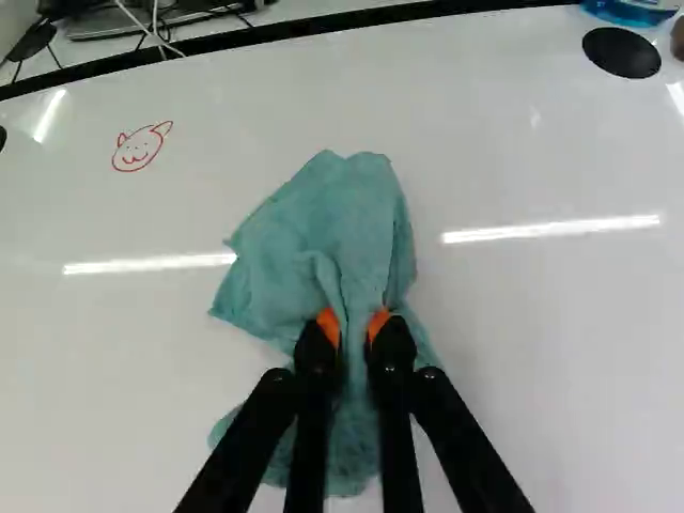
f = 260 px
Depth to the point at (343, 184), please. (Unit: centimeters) Roughly 16.6 centimeters.
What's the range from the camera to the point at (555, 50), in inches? Roughly 11.3 inches.
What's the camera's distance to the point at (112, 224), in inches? Roughly 10.2 inches.
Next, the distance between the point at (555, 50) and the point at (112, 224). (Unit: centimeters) Roughly 52.8 centimeters.
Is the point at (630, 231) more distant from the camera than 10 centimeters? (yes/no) Yes.
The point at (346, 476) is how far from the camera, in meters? Roughly 0.138 meters.
